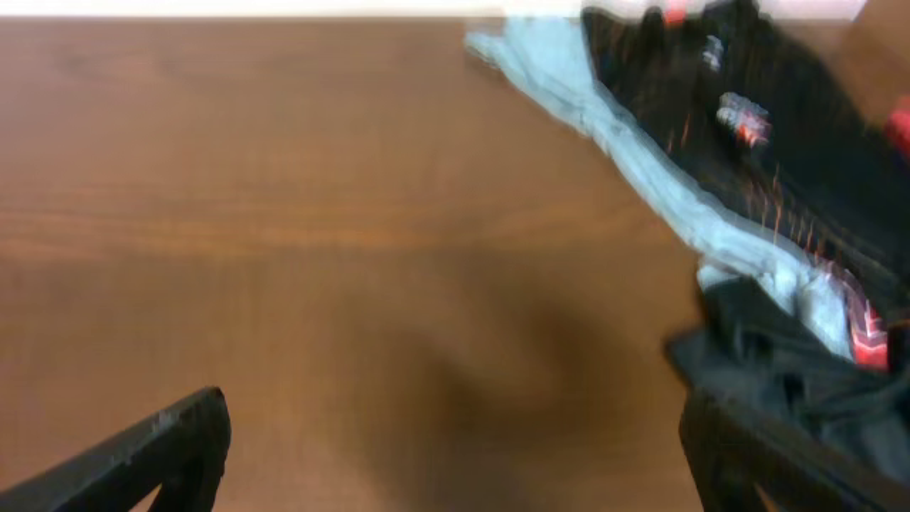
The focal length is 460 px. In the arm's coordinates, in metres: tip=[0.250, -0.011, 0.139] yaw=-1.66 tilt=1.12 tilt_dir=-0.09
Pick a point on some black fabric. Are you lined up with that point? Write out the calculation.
Black fabric: at (816, 184)
Going straight down, the gripper lands: below the picture
Offset right in the picture ≈ 0.272 m
Offset up in the picture ≈ 0.226 m
Picture right, in the arm's axes = (cos(yaw), sin(yaw)) = (cos(-1.66), sin(-1.66)) = (-0.089, -0.996)
Picture up, in the arm's axes = (-sin(yaw), cos(yaw)) = (0.996, -0.089)
Move = offset right × picture right + offset up × picture up = 0.272 × (-0.089, -0.996) + 0.226 × (0.996, -0.089) = (0.201, -0.291) m
Target = tip + move = (0.250, -0.011) + (0.201, -0.291) = (0.451, -0.302) m
Distance to move = √(0.201² + (-0.291)²) = 0.354 m
Lined up (within 0.02 m)? 0.354 ≥ 0.02, so no
